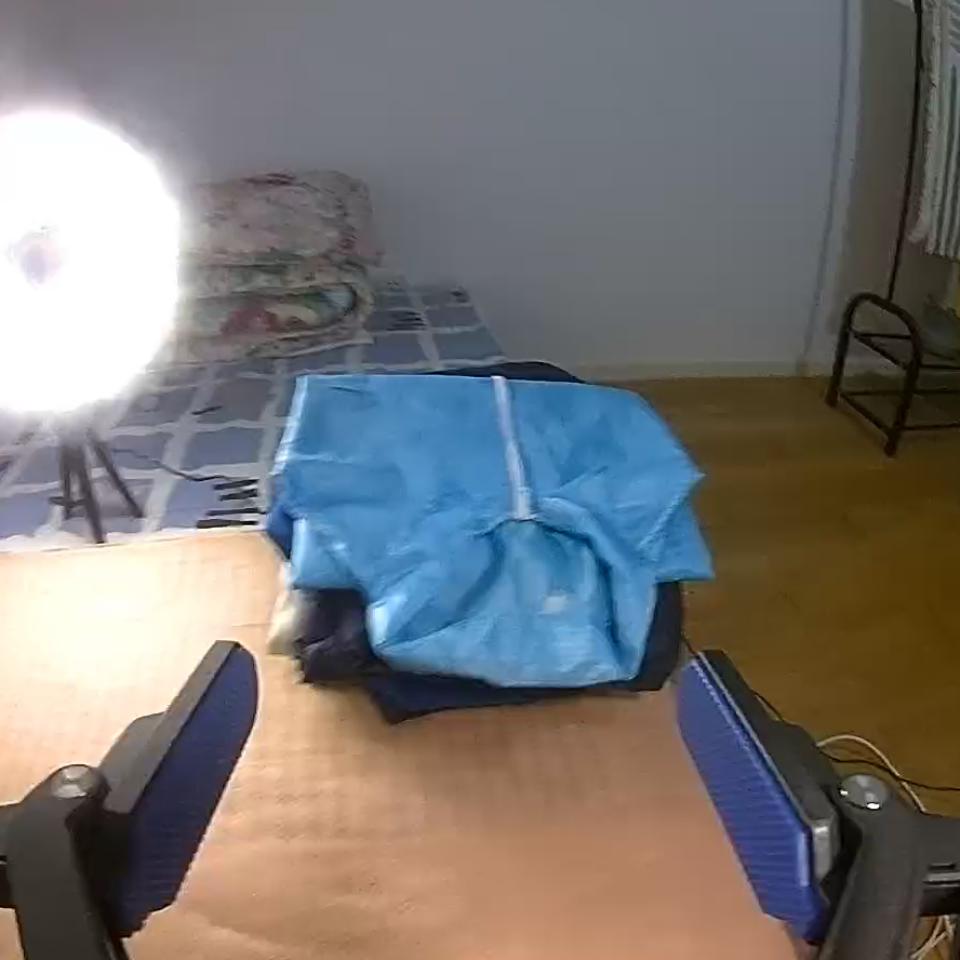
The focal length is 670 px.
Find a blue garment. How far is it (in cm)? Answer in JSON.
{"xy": [507, 527], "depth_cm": 52.0}
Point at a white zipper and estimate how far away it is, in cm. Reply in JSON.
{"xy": [501, 389], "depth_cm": 64.6}
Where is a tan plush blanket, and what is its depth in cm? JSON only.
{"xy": [477, 917], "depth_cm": 35.5}
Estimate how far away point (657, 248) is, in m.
1.76
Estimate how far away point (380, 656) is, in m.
0.48
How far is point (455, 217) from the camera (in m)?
1.64
